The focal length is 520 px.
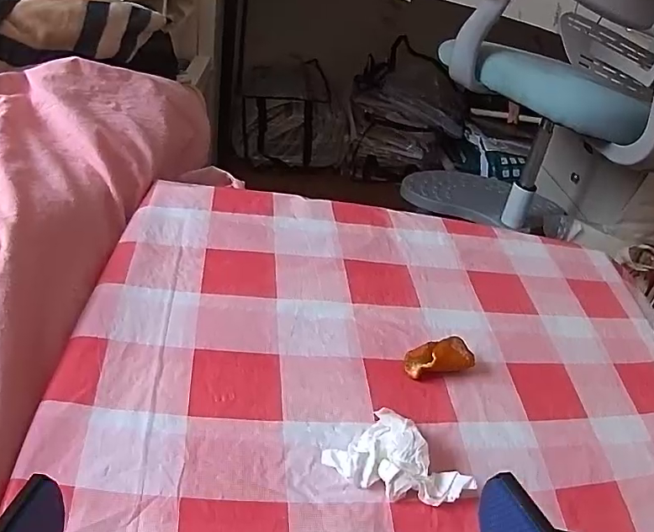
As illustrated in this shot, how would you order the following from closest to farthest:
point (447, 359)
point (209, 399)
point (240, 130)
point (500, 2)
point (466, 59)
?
point (209, 399), point (447, 359), point (500, 2), point (466, 59), point (240, 130)

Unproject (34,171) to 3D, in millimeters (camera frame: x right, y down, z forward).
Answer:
(-246, -88, 389)

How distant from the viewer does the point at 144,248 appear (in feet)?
1.281

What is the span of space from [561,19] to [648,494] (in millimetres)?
646

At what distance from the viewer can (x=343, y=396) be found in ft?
1.027

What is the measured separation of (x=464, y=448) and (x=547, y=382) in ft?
0.335

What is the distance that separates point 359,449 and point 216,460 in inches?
3.09

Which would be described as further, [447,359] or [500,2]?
[500,2]

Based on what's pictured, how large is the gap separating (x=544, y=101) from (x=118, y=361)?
694mm

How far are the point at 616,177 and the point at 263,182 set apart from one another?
2.937 ft

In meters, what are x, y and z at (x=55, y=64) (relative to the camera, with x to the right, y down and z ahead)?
(-0.302, -0.243, 0.507)

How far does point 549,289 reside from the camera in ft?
1.477

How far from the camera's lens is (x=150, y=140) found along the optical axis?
0.508 m

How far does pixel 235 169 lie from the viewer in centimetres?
141.3

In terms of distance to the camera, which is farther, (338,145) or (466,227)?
(338,145)

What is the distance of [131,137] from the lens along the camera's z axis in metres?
0.494

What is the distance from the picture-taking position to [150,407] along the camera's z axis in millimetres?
278

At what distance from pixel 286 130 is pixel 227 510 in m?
1.261

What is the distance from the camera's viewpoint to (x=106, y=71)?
0.542 meters

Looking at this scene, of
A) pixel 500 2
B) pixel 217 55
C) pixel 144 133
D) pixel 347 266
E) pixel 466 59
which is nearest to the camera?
pixel 347 266

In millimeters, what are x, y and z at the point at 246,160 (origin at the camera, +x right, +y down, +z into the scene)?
(-219, -299, 1426)

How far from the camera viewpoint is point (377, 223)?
482 mm

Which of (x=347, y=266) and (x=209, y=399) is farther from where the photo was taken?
(x=347, y=266)
